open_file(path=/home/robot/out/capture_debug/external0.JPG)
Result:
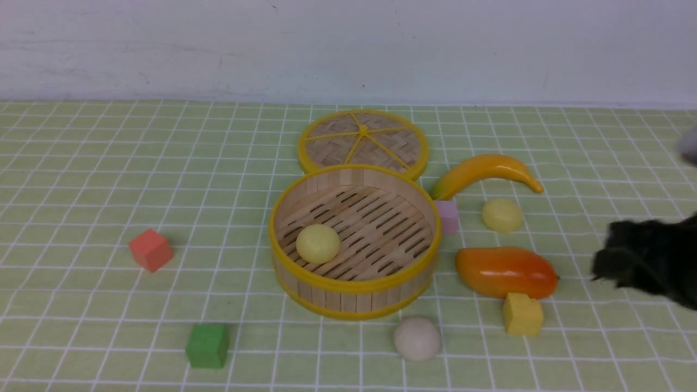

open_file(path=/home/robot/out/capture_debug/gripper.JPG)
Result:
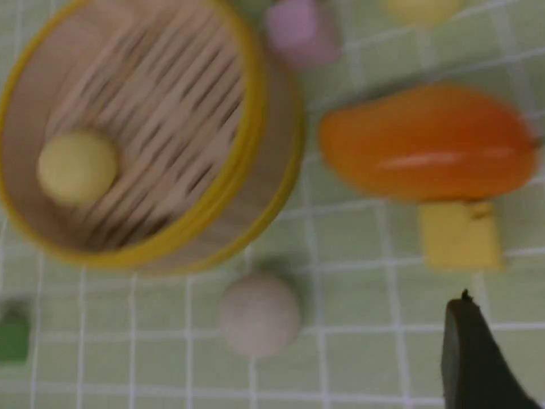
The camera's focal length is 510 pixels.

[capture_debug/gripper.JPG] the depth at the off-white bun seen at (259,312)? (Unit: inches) 12.4 in
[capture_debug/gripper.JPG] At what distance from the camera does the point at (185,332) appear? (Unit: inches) 14.8 in
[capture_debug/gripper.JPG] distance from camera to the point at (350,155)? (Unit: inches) 11.3 in
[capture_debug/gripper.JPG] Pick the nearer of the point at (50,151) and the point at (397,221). The point at (397,221)
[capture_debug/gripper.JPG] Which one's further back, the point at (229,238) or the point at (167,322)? The point at (167,322)
